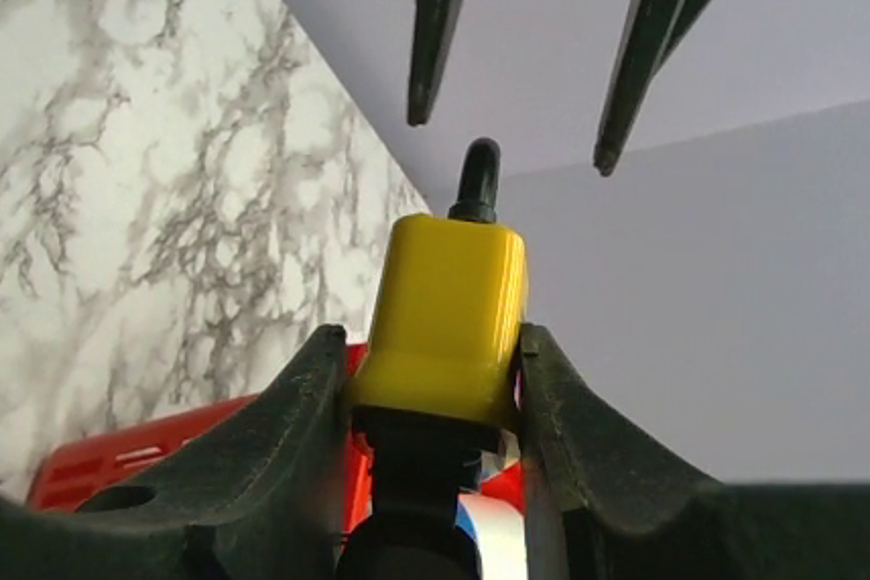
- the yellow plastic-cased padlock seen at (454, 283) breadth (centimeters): 2.3
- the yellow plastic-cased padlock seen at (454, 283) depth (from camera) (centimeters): 12.8
